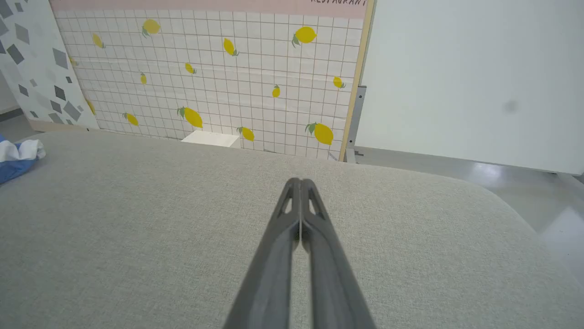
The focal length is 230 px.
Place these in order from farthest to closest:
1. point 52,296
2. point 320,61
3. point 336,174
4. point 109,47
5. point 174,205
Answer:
point 109,47 > point 320,61 > point 336,174 > point 174,205 > point 52,296

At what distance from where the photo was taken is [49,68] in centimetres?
99.7

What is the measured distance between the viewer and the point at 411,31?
2.694ft

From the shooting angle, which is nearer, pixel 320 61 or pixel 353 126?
pixel 320 61

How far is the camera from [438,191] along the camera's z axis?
1.271 ft

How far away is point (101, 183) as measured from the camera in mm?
343

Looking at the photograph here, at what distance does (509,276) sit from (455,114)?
88.5cm

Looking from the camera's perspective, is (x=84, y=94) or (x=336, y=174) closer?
(x=336, y=174)

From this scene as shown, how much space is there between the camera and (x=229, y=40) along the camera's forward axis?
2.628 feet

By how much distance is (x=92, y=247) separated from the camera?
249 mm

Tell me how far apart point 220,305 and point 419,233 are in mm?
251

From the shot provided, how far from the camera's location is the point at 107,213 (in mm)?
291

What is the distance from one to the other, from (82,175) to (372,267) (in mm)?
454

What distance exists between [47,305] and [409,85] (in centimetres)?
111.0

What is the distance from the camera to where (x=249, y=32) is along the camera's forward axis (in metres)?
0.775

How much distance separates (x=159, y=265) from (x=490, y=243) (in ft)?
1.336

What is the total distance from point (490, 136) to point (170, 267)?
1.248m

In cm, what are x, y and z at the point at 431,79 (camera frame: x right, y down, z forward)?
(55.9, -33.4, 89.2)

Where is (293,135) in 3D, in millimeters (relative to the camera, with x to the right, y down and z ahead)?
(8, -114, 946)

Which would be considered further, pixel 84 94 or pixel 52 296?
pixel 84 94

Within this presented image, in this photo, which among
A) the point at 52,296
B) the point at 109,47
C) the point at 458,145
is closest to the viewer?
the point at 52,296

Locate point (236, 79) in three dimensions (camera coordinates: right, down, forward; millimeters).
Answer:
(-213, -322, 870)

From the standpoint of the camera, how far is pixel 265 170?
15.75 inches
